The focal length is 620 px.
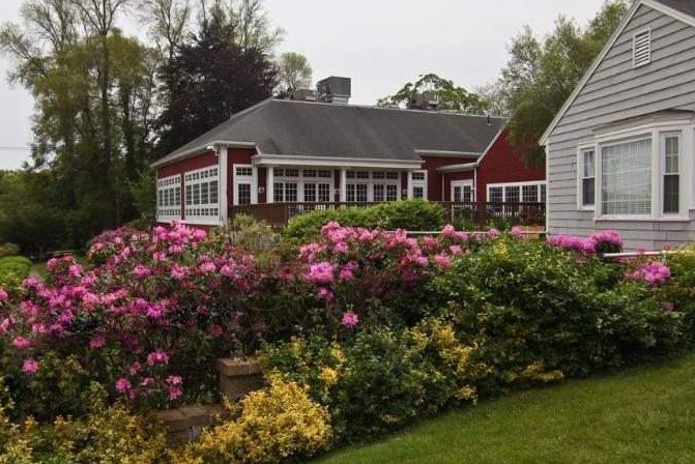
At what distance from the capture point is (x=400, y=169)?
2605 cm

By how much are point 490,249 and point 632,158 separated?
6.30 meters

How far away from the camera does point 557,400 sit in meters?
4.64

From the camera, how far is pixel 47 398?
4206 millimetres

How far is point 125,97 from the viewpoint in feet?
126

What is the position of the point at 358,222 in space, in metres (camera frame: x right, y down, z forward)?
(0.30, -0.26, 16.67)

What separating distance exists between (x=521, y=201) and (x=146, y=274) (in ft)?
72.6

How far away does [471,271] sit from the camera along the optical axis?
562 centimetres

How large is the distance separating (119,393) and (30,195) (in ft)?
125

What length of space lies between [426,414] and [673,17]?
8.73 m

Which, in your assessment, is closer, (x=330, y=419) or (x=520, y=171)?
(x=330, y=419)

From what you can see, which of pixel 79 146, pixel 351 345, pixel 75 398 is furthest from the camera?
pixel 79 146

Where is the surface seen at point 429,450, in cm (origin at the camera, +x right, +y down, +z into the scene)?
(52, 138, 399)

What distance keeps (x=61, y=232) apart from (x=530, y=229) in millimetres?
27645

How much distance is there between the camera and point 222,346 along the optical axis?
4948 millimetres

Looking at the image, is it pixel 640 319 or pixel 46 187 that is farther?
pixel 46 187

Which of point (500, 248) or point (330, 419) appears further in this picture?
point (500, 248)

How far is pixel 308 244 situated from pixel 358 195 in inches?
785

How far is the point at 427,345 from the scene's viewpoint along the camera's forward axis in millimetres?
5034

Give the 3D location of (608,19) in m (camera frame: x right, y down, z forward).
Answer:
(8.60, -7.02, 20.70)

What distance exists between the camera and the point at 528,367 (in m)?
5.03

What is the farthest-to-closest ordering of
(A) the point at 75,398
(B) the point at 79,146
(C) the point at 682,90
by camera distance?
(B) the point at 79,146, (C) the point at 682,90, (A) the point at 75,398

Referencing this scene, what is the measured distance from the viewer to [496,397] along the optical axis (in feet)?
16.3
